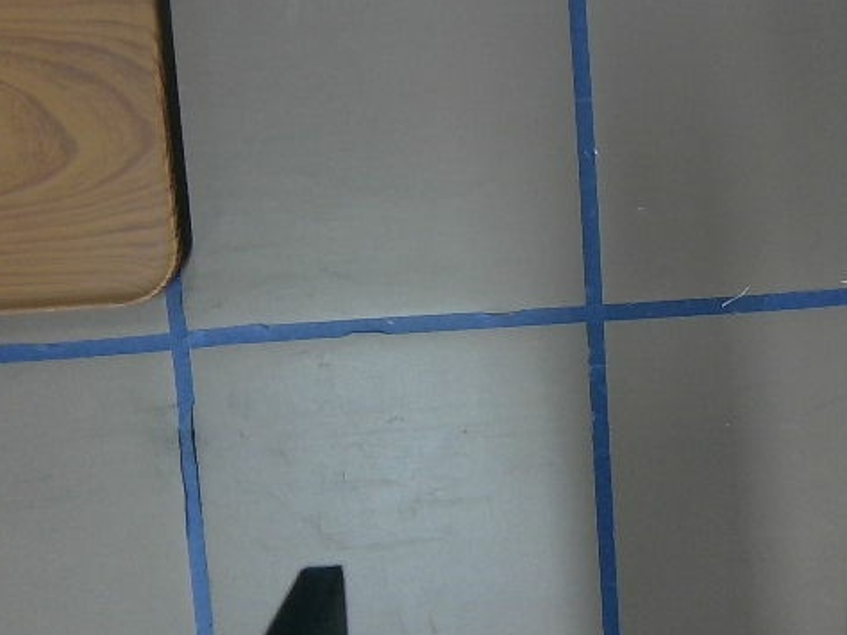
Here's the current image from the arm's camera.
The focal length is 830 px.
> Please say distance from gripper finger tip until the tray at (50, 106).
446 mm, roughly.
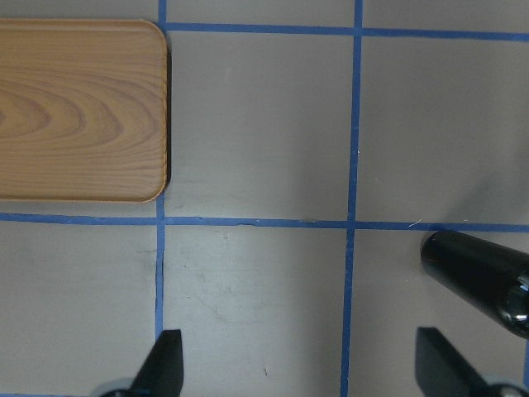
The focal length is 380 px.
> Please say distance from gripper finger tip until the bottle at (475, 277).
272 mm, roughly.
